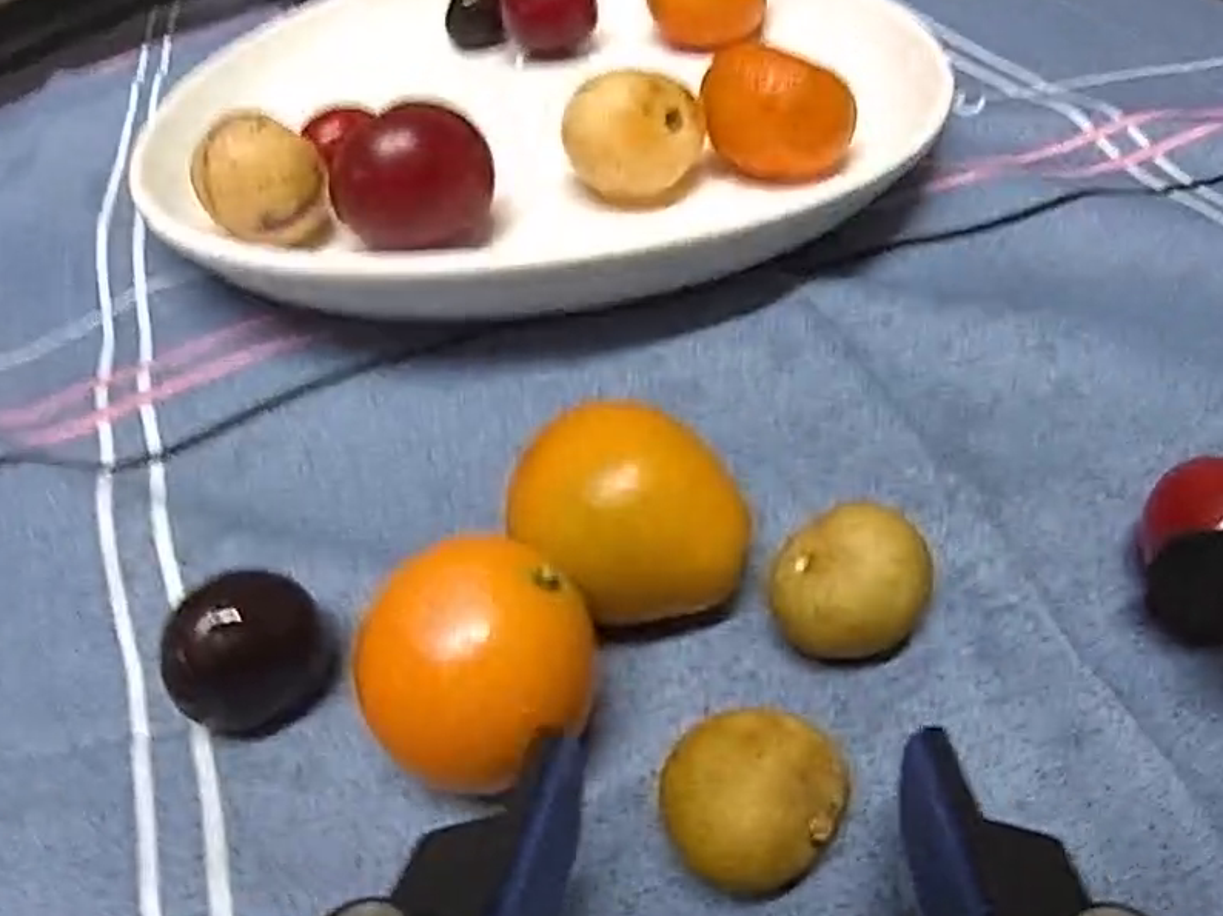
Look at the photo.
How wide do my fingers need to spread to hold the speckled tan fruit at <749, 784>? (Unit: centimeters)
My estimate is 2.6 centimeters.

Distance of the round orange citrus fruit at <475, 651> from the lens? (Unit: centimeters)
Looks like 12.5 centimeters.

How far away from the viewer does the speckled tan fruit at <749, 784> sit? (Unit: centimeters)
The camera is 12.3 centimeters from the speckled tan fruit at <749, 784>.

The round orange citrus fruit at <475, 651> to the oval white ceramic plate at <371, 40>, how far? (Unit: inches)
11.8 inches

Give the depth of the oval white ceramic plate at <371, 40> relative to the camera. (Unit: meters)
Roughly 0.320 meters.

